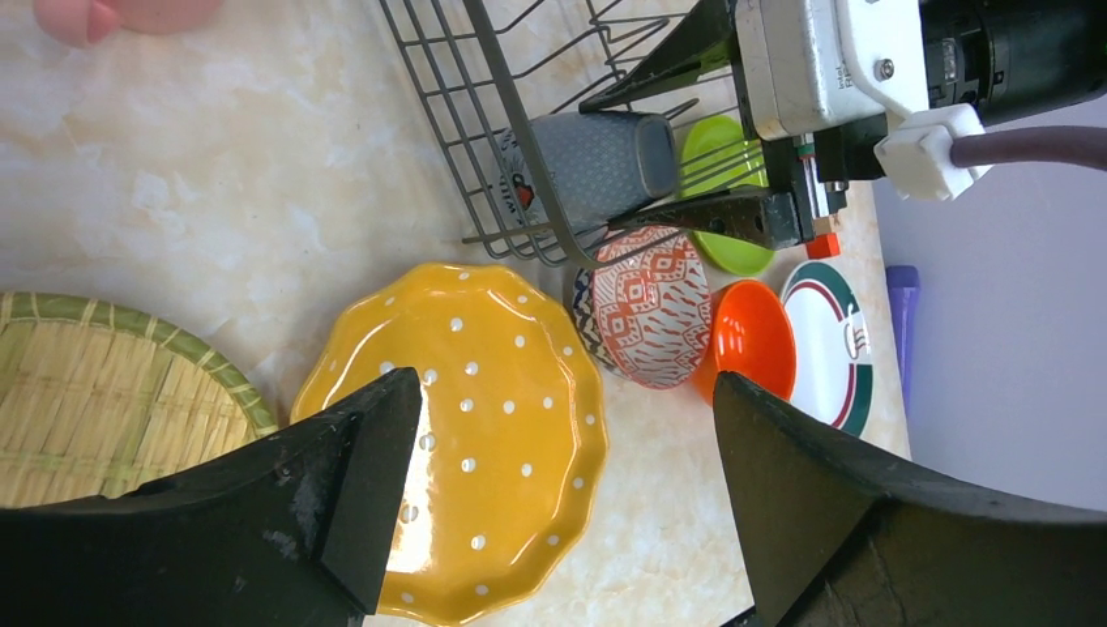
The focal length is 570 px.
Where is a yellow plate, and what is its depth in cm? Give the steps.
Position in the image: (458, 323)
Edges: (394, 284), (533, 591)
Span in pixels = sqrt((533 - 394)^2 + (591 - 284)^2) = 337 px
Real span: about 19.1 cm
Distance = focal length * real span / span in pixels = 570 * 19.1 / 337 = 32.3 cm
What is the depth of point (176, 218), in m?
0.256
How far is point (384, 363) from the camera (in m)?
0.298
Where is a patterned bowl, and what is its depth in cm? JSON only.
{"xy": [644, 312], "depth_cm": 42.4}
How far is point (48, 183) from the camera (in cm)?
23.0
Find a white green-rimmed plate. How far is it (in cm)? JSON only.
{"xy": [832, 395], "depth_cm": 60.2}
